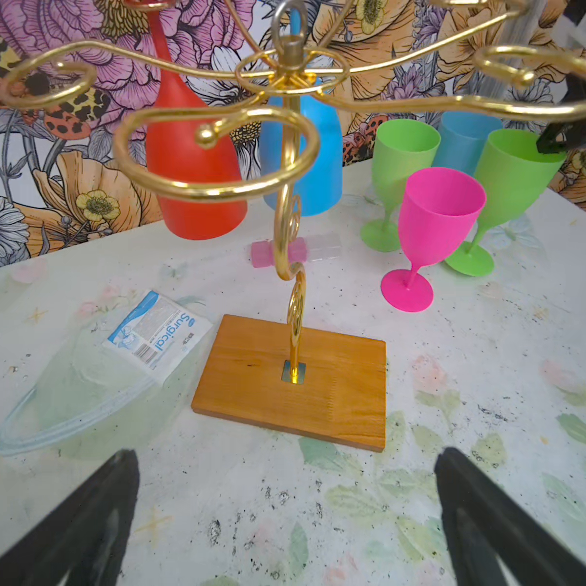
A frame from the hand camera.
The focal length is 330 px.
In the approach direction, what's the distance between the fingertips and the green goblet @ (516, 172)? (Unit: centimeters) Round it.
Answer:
I'd say 32 cm.
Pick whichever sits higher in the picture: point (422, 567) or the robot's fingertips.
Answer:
In the picture, the robot's fingertips appear higher than point (422, 567).
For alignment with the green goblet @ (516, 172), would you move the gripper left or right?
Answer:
Right for the green goblet @ (516, 172).
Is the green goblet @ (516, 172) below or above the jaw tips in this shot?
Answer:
The green goblet @ (516, 172) appears above the jaw tips in the shot.
